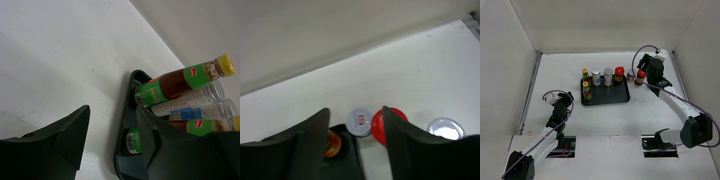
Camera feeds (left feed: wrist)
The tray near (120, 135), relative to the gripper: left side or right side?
right
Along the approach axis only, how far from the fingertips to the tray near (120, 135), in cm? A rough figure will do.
about 2cm
